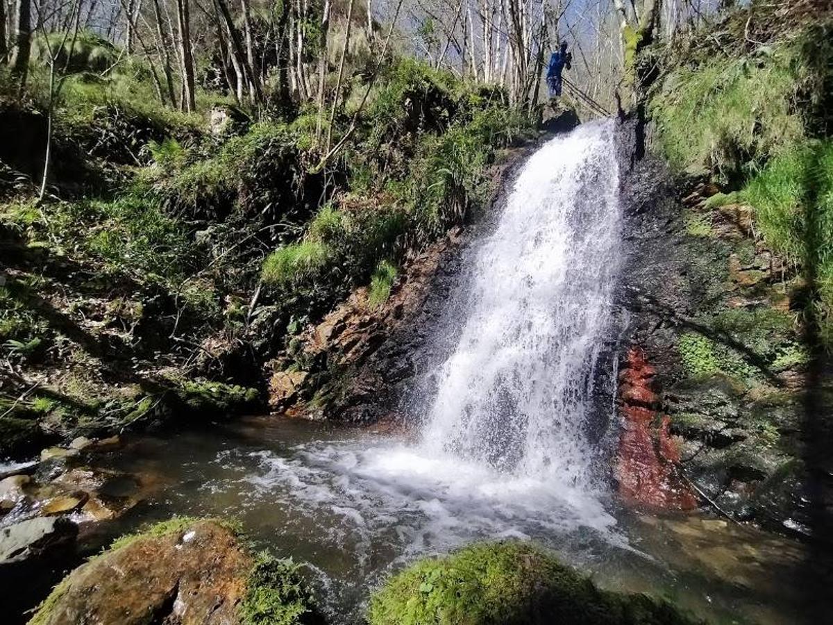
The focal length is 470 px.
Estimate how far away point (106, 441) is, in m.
4.938
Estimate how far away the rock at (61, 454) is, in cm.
454.3
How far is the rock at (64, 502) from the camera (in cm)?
364.2
